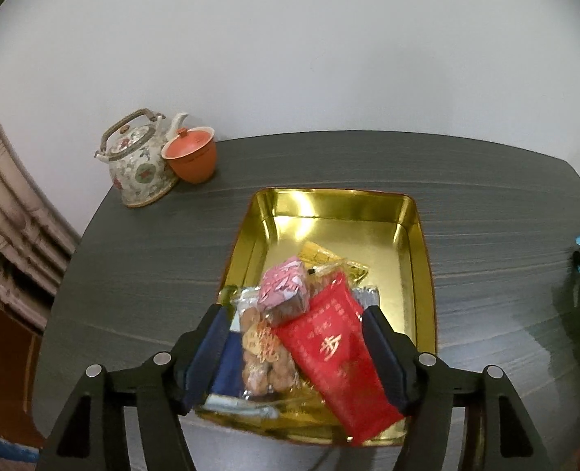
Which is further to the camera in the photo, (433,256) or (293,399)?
(433,256)

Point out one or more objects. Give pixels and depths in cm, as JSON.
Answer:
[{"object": "gold tin", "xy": [423, 276], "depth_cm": 20.0}, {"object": "red sachet", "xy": [333, 346], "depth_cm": 14.2}]

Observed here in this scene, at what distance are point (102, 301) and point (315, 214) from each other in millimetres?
306

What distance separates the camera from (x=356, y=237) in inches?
10.76

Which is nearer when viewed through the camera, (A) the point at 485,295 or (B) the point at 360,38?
(A) the point at 485,295

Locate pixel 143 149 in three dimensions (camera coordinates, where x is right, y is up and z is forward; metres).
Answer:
(-0.225, 0.132, 0.321)

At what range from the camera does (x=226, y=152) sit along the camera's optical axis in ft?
1.413

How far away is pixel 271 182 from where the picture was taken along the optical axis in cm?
35.7

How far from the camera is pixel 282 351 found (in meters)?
0.157

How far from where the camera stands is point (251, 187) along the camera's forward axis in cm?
35.5

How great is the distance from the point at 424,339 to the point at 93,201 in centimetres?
86.2

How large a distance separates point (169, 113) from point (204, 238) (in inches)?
11.50

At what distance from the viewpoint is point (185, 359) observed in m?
0.072

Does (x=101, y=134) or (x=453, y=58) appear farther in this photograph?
(x=101, y=134)

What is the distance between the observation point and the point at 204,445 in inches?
6.08

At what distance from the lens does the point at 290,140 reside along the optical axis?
0.426 metres

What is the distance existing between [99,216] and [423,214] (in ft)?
1.775

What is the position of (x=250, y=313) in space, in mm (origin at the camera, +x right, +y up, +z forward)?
(-29, -58, 180)
